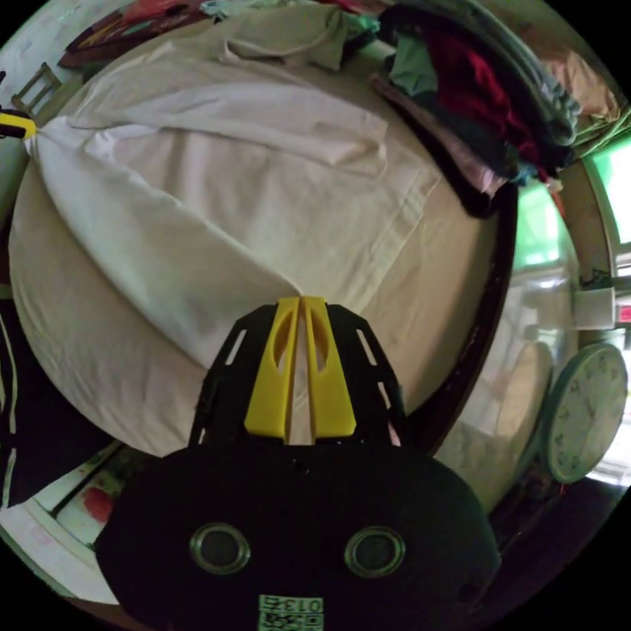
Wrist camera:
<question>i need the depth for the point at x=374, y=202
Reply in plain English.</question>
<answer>22.4 cm from the camera.</answer>
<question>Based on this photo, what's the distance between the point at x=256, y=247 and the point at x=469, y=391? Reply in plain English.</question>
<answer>My estimate is 28.3 cm.</answer>
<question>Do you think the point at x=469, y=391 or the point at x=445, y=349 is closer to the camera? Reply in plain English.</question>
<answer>That's the point at x=469, y=391.</answer>
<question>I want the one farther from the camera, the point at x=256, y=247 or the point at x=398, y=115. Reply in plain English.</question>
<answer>The point at x=398, y=115 is the farther one.</answer>
